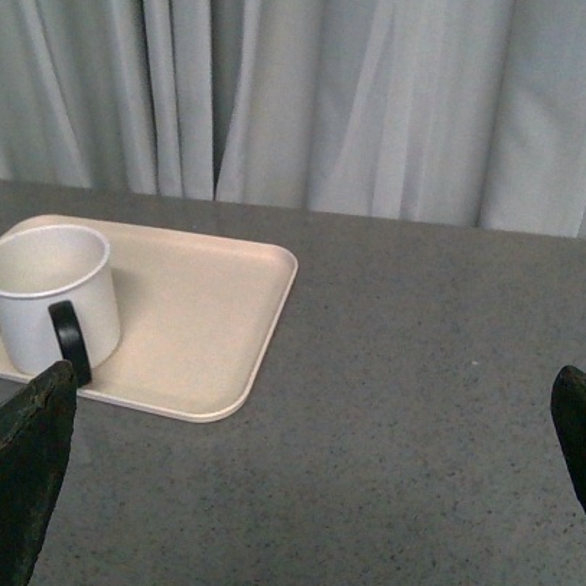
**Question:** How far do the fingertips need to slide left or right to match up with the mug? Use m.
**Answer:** left by 0.185

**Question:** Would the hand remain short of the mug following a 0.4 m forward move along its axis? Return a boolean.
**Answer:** False

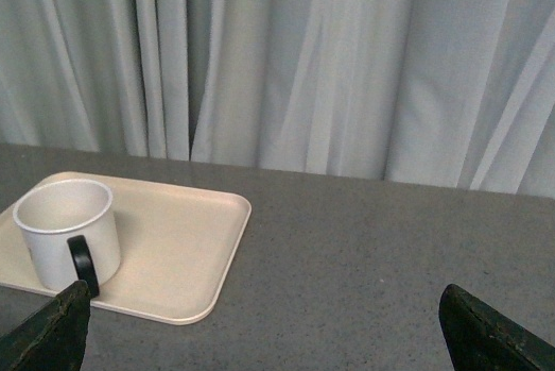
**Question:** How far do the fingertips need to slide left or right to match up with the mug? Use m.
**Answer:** left by 0.186

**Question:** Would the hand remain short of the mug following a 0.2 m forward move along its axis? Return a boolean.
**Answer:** True

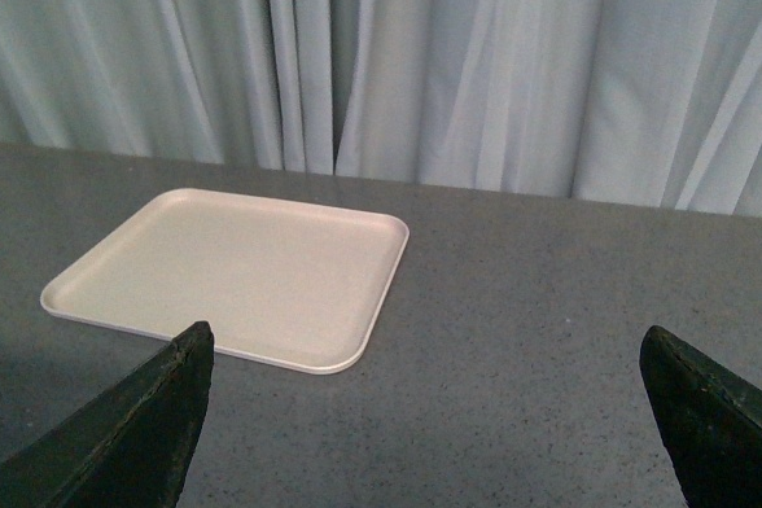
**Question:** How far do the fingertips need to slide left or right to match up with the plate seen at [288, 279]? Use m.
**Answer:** left by 0.102

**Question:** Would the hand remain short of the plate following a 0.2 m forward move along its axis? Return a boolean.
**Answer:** True

